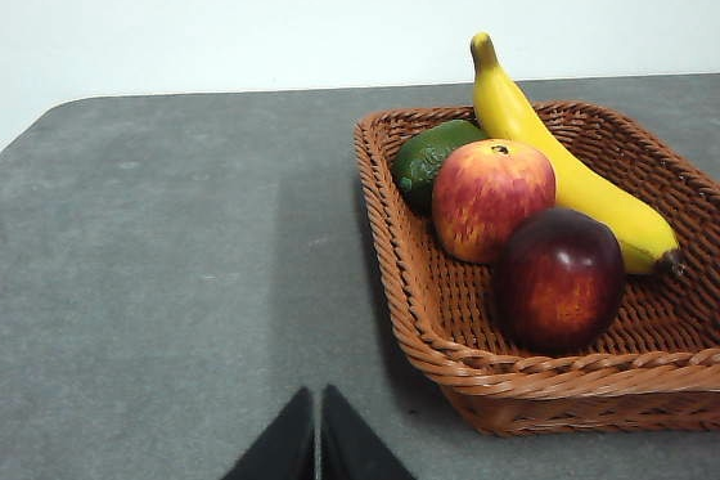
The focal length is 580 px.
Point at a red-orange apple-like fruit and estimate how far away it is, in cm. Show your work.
Position in the image: (495, 182)
Edge pixels: (439, 237), (534, 148)
Size in pixels = √((534 - 439)² + (237 - 148)²) = 130 px
Actual size ≈ 7.3 cm
Distance = focal length × actual size / size in pixels = 580 × 7.3 / 130 = 32.6 cm
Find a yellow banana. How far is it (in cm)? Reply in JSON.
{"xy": [504, 111], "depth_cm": 39.8}
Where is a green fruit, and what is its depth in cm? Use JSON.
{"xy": [421, 156], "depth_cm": 39.0}
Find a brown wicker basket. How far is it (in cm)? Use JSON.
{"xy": [649, 372], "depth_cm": 21.5}
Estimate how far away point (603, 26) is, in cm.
69.4
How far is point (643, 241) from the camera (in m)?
0.31
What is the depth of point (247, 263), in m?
0.39
